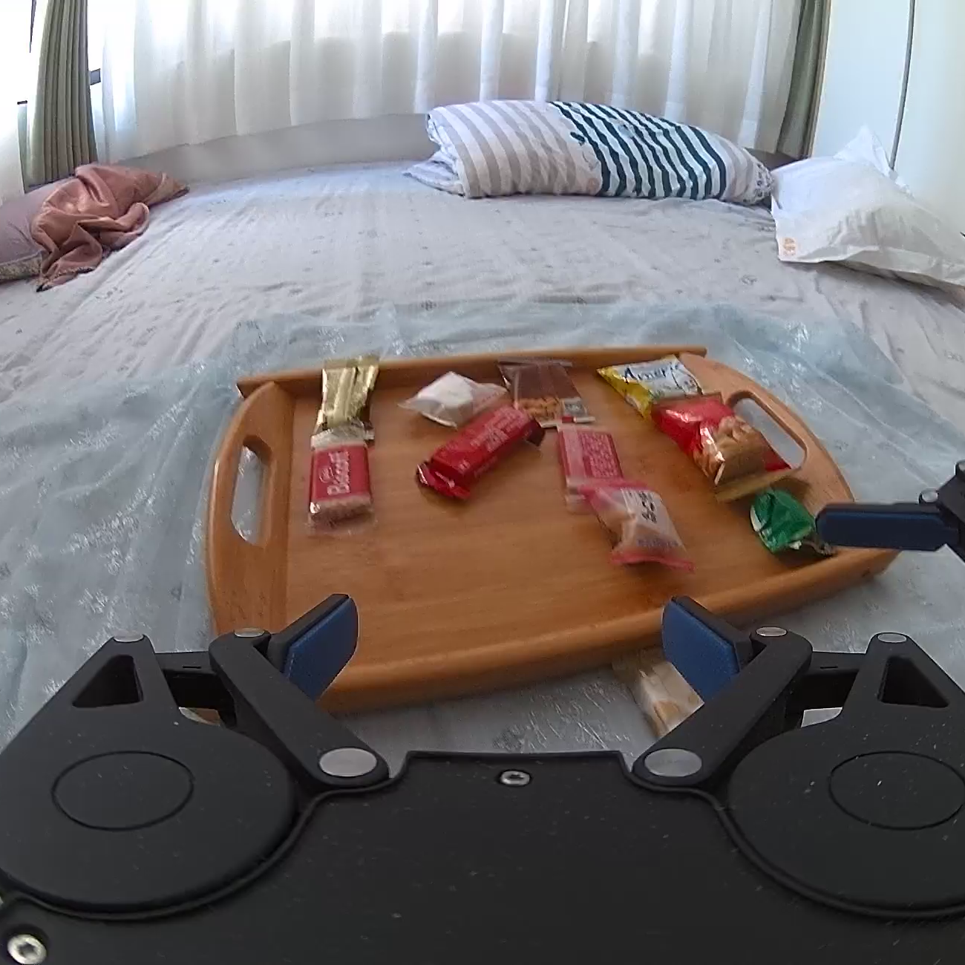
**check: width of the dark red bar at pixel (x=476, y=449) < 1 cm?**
No.

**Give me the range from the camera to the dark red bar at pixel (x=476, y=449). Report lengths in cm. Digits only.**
31.1

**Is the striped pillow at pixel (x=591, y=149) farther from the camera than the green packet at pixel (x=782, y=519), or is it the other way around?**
striped pillow

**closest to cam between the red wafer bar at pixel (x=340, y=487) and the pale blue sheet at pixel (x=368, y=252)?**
red wafer bar

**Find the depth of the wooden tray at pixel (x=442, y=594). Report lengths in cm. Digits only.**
25.2

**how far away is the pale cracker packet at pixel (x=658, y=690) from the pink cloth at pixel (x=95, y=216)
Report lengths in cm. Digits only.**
115.4

